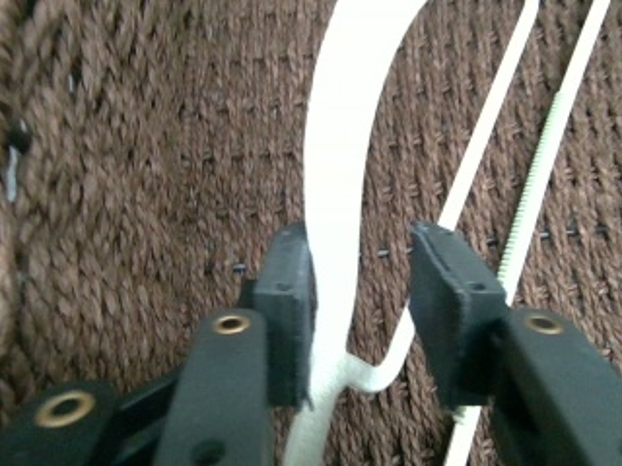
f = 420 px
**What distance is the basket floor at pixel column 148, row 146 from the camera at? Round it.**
Around 14 cm.

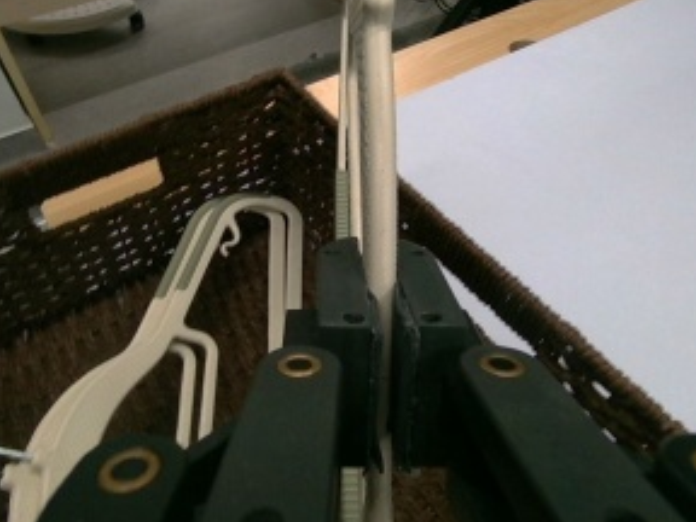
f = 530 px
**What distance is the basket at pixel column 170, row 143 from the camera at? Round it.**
Around 31 cm.

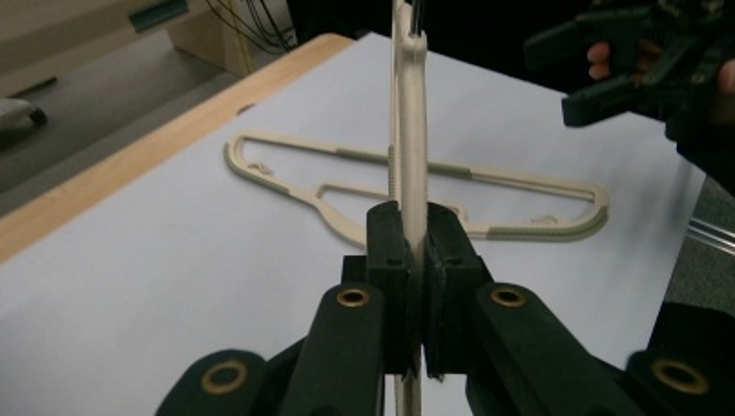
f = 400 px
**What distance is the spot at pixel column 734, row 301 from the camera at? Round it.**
Around 95 cm.

